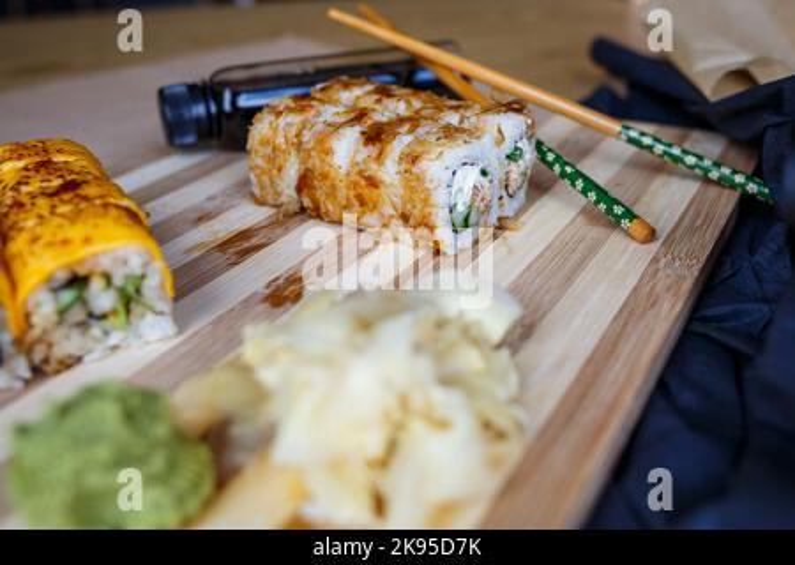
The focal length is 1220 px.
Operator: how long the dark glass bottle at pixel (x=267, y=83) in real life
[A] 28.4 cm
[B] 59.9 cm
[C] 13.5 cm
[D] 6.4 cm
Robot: [C] 13.5 cm
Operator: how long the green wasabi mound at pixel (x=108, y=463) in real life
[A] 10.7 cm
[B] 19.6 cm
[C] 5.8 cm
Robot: [C] 5.8 cm
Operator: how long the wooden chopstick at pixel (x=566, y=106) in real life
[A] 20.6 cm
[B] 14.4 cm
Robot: [A] 20.6 cm
